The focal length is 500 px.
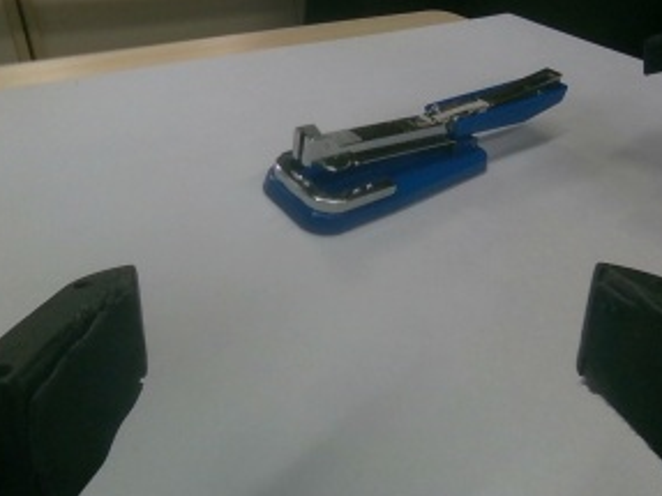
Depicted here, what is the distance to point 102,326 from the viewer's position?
0.247 feet

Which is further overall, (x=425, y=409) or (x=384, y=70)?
(x=384, y=70)

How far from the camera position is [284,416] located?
16.5 centimetres

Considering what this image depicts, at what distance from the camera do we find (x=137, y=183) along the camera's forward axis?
255mm

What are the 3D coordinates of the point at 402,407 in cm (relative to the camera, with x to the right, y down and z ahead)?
(2.5, 5.5, 17.3)

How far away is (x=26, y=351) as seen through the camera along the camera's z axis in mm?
63

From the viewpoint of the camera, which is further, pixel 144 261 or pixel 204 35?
pixel 204 35

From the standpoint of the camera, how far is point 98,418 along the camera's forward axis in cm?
7.4

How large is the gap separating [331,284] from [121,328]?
0.456 feet

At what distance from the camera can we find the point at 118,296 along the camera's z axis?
8.1 centimetres

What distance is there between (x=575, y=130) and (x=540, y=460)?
279mm

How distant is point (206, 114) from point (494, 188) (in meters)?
0.19

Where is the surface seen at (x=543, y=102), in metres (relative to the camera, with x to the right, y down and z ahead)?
(0.136, -0.093, 0.327)

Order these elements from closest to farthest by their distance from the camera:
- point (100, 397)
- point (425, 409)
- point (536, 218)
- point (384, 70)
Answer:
point (100, 397), point (425, 409), point (536, 218), point (384, 70)

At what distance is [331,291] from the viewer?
212 millimetres

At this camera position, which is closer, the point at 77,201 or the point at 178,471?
the point at 178,471

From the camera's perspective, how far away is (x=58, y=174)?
9.99 inches

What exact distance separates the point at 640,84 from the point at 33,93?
19.54 inches

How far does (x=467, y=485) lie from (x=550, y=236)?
152mm

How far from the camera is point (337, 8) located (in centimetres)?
130.8

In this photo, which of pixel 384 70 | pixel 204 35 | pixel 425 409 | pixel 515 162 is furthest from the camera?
pixel 204 35

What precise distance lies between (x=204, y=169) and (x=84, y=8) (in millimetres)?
1300

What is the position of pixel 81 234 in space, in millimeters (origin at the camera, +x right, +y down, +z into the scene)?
(-112, -6, 220)
